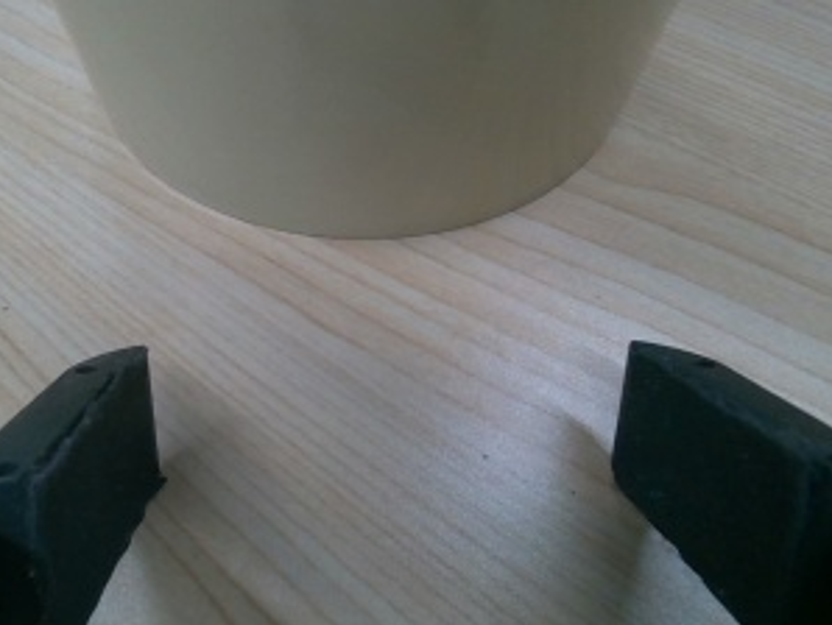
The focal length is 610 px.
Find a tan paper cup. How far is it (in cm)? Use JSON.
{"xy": [342, 118], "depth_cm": 10.0}
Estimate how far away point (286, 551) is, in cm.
9.6
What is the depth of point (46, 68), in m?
0.15
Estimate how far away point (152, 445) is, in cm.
10.0
